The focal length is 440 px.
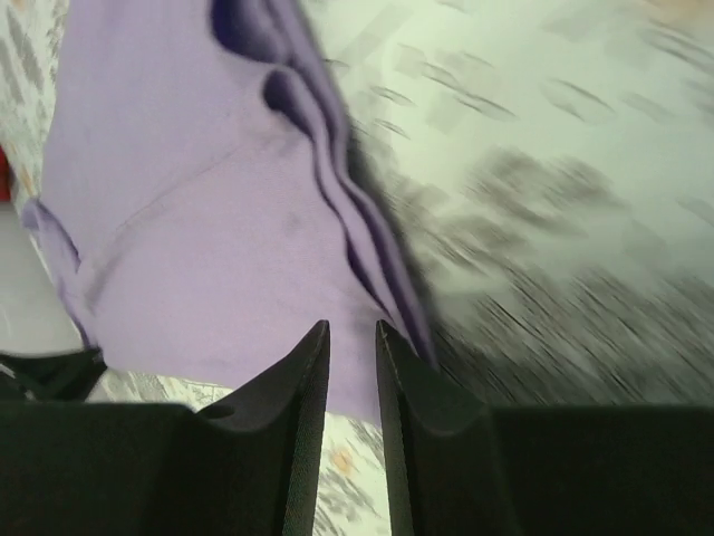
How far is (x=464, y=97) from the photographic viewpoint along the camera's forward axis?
0.099 m

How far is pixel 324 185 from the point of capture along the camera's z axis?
0.464 feet

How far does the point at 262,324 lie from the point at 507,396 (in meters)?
0.121

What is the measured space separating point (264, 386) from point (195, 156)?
0.138m

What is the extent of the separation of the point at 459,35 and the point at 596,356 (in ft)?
0.258

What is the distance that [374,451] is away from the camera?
0.620 feet

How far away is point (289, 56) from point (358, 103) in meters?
0.030

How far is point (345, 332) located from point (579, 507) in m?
0.137

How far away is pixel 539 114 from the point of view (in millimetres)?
89

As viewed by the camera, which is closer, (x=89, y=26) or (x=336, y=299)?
(x=336, y=299)

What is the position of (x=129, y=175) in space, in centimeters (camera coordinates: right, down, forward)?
(-13.5, -5.8, 25.9)

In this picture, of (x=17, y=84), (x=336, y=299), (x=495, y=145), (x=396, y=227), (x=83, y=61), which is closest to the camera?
(x=495, y=145)

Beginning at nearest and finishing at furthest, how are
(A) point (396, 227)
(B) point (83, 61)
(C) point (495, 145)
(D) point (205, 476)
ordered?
(D) point (205, 476), (C) point (495, 145), (A) point (396, 227), (B) point (83, 61)

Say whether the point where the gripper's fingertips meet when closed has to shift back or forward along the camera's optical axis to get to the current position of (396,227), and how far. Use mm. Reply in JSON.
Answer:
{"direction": "back", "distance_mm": 20}

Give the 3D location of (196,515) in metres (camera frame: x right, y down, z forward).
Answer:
(-0.016, 0.024, 0.043)

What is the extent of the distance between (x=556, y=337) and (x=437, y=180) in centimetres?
4.9

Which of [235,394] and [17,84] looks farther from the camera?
[17,84]

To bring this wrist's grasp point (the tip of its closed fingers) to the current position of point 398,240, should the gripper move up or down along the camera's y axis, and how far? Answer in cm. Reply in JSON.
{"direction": "up", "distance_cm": 2.9}

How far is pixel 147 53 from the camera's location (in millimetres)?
194

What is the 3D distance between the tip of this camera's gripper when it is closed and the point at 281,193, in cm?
5.6

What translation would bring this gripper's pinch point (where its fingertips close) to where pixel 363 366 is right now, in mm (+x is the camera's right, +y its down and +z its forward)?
(4, 16, 17)

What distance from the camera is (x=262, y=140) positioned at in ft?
0.502

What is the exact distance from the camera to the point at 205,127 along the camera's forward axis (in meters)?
0.178

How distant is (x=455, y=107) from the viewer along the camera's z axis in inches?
4.00

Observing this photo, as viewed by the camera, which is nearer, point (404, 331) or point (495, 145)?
point (495, 145)

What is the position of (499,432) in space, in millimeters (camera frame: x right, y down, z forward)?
(12, 13, 36)

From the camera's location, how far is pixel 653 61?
73mm
